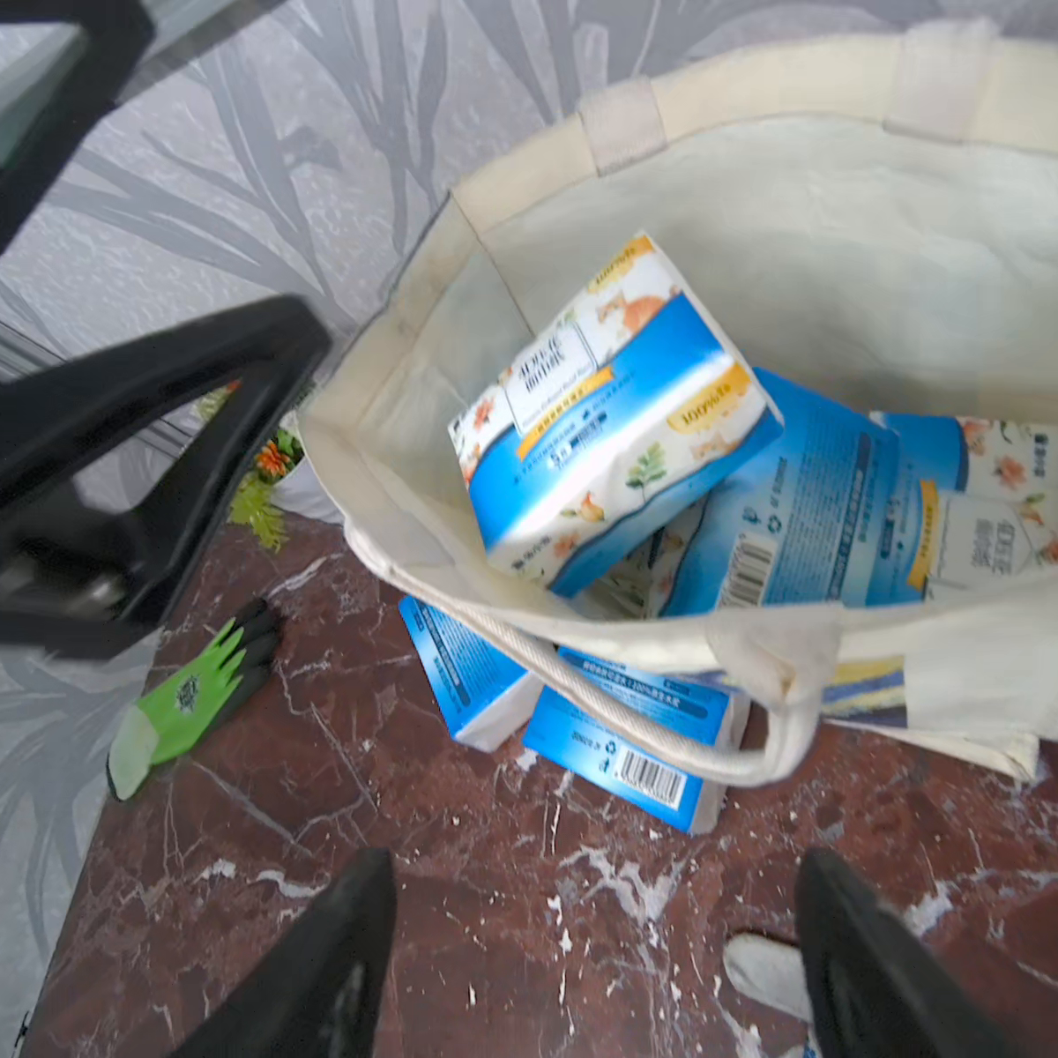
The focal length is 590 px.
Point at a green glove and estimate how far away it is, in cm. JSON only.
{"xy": [171, 718], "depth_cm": 66.0}
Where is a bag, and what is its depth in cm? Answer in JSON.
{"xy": [935, 207], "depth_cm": 26.7}
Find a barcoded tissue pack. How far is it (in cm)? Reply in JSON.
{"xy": [706, 714], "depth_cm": 37.7}
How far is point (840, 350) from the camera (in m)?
0.37
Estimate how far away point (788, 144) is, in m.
0.31
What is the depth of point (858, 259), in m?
0.32
